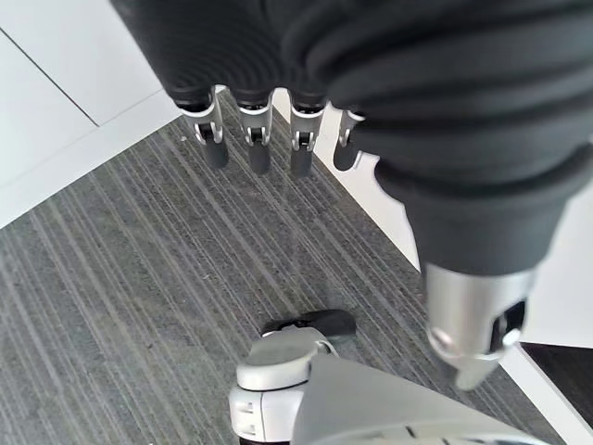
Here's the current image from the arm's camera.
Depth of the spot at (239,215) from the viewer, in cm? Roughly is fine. It's 68 cm away.
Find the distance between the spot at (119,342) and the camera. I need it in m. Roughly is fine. It's roughly 0.62 m from the lens.
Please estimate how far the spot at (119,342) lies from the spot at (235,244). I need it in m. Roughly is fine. roughly 0.32 m
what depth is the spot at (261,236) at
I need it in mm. 665 mm or so.
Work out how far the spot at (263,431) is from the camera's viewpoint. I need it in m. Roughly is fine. It's 0.23 m away.
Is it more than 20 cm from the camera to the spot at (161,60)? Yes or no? no
